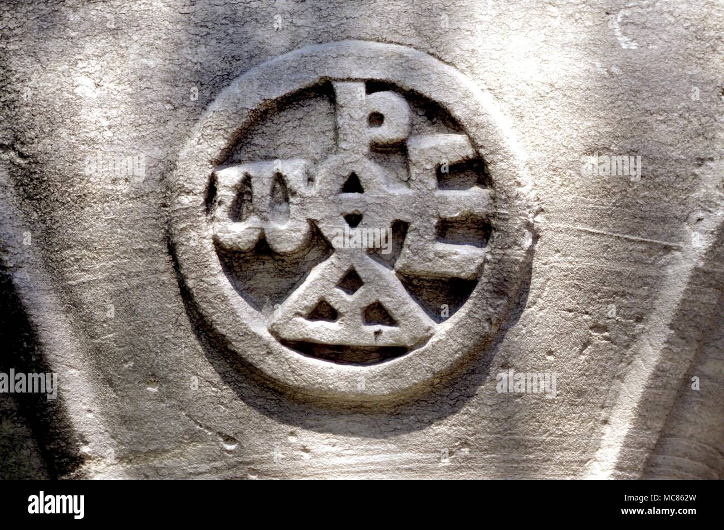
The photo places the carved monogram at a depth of 98.7 centimetres.
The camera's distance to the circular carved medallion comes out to 99.6 centimetres.
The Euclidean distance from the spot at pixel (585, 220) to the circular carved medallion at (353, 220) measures 19.5 centimetres.
